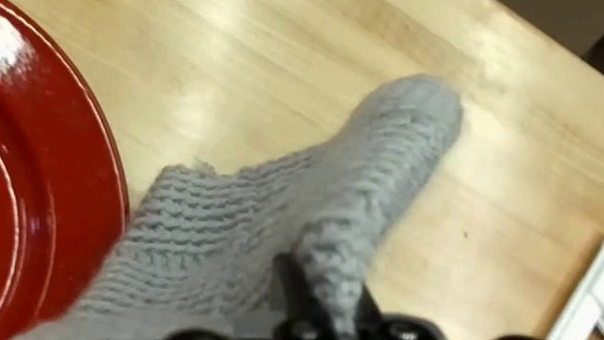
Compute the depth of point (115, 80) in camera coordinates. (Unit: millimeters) 346
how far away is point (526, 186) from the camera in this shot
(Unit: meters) 0.449
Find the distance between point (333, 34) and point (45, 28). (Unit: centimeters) 16.4
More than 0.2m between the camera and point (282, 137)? yep
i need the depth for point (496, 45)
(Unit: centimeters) 46.4
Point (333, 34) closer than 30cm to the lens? nope
